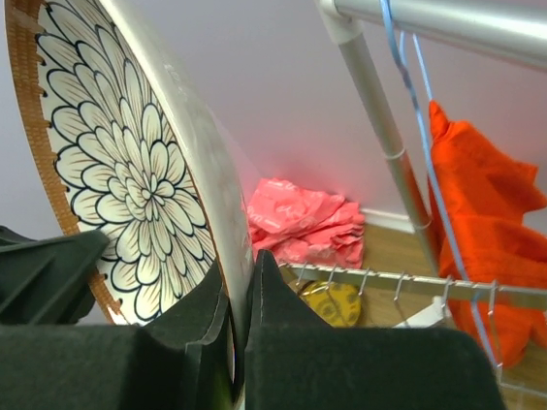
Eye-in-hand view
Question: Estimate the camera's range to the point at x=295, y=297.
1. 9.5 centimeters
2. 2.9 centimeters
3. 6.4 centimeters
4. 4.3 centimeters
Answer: 1

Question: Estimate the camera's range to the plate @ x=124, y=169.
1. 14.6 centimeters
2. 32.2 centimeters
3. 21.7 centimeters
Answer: 3

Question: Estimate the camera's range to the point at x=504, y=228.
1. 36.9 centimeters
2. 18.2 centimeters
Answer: 1

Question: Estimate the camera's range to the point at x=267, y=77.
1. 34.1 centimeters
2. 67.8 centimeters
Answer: 2

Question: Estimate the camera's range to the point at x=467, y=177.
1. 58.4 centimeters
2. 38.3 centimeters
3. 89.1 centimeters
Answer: 2

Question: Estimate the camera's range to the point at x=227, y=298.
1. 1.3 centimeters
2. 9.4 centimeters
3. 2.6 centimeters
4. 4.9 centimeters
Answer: 2

